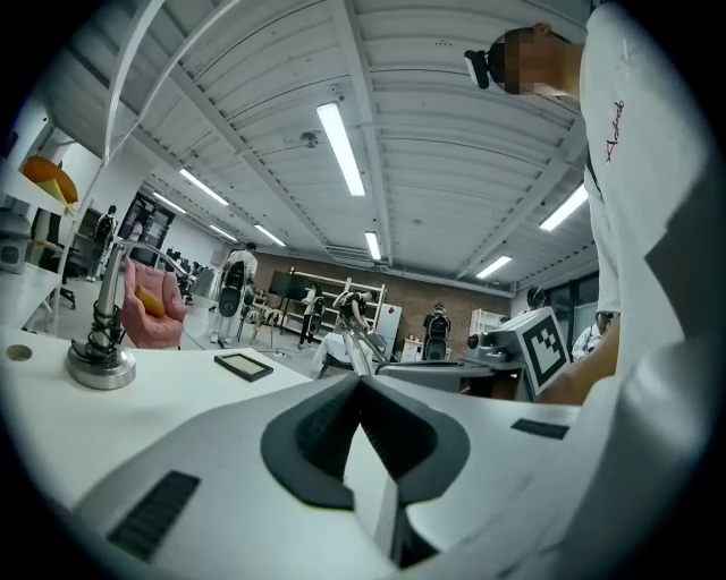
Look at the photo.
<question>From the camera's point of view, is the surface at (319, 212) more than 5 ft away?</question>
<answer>yes</answer>
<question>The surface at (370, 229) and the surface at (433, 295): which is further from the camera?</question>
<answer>the surface at (433, 295)</answer>
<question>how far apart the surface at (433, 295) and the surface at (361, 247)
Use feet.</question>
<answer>around 7.7 ft</answer>
